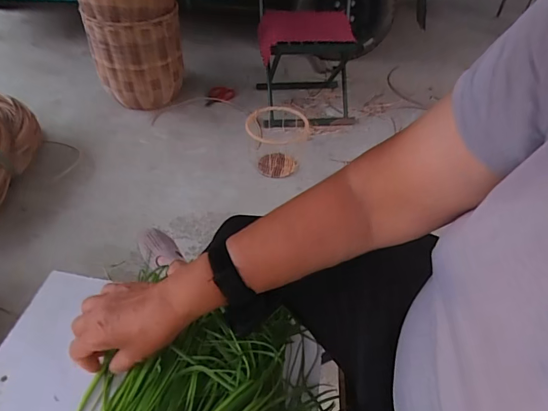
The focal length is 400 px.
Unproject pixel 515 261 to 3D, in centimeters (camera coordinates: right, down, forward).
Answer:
(14.1, 3.3, 23.3)

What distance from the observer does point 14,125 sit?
1221mm

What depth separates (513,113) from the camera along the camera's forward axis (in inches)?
9.55

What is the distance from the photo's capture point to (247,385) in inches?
14.17

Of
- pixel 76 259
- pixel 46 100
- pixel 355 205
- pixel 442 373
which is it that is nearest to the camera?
pixel 442 373

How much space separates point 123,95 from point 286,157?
2.188 feet

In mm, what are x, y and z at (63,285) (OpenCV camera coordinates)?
(-268, 102, 508)

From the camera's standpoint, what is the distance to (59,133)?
139.1cm

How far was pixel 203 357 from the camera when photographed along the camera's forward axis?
0.430m

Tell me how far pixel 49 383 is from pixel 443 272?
1.364 ft

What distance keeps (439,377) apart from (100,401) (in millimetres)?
334

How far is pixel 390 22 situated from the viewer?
2.174 metres

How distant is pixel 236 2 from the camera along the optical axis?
6.937ft

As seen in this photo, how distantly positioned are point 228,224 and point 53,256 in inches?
26.28

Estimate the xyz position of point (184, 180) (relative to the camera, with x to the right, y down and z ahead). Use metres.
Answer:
(-0.296, -0.082, 1.311)

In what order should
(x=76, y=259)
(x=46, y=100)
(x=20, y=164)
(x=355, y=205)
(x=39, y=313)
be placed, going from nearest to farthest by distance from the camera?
(x=355, y=205) < (x=39, y=313) < (x=76, y=259) < (x=20, y=164) < (x=46, y=100)

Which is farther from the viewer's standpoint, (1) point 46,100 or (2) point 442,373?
(1) point 46,100

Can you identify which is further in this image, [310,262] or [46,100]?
[46,100]

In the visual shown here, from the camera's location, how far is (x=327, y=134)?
5.264 ft

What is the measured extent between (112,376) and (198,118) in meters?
1.295

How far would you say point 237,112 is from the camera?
1.687m

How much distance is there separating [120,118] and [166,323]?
1.382m

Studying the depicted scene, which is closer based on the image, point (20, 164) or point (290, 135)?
point (20, 164)
